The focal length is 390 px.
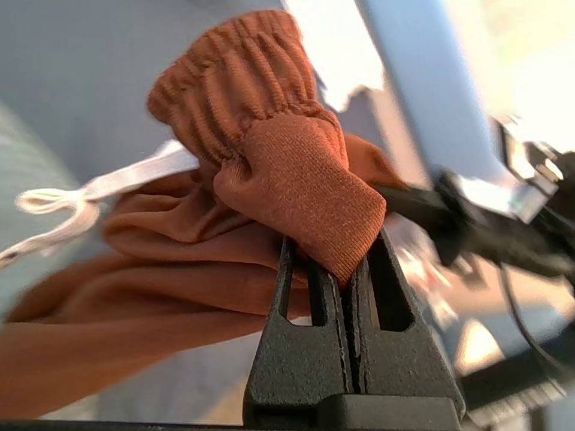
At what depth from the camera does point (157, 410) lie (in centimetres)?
57.1

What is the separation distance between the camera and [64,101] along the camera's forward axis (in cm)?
59.8

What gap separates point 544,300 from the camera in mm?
1407

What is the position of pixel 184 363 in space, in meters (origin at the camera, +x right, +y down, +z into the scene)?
(-0.167, 0.240, 0.627)

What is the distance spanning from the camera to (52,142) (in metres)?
0.568

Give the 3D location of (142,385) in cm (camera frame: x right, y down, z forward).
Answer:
(-21.2, 25.0, 56.6)

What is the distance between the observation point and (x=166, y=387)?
0.594 m

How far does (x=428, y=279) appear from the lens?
1.420 m

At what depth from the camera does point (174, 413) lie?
59.1 centimetres

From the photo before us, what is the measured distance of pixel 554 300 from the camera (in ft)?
4.554

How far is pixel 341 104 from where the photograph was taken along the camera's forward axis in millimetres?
1314
